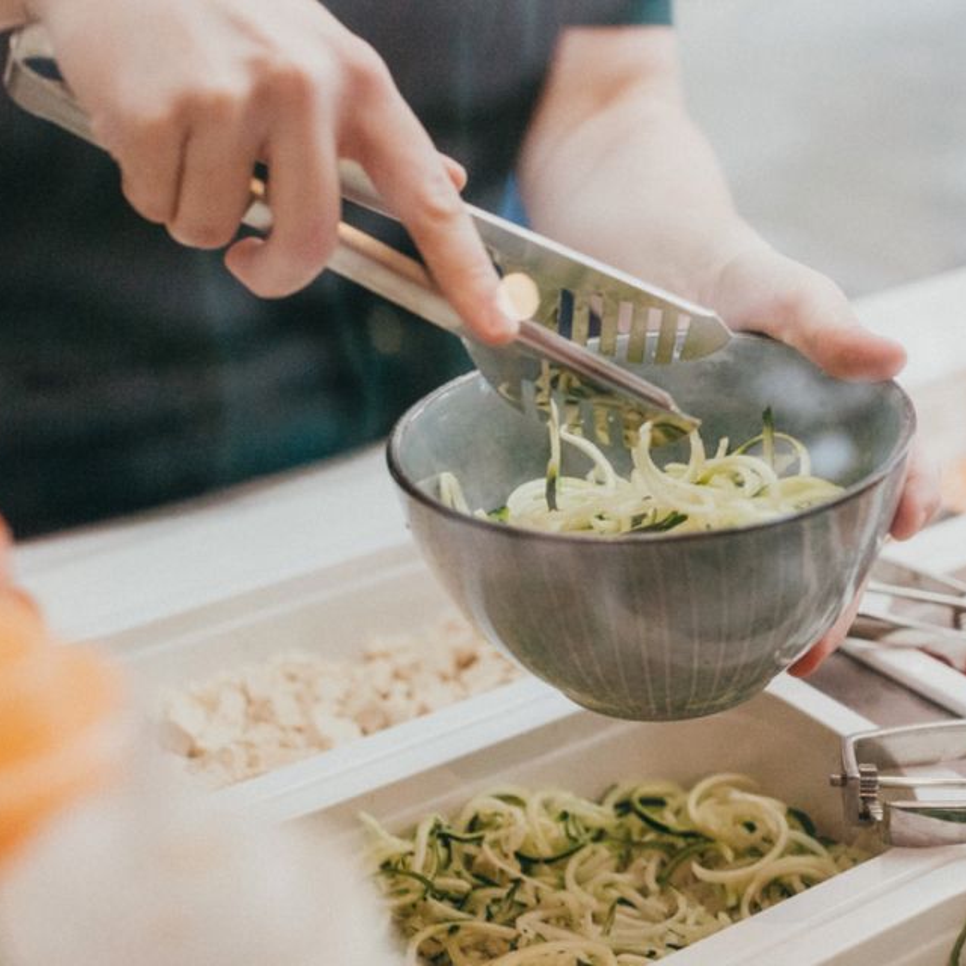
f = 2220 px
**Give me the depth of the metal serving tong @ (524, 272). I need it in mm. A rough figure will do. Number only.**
653

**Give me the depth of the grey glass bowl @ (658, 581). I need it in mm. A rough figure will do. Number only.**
619

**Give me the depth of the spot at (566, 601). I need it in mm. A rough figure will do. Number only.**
627

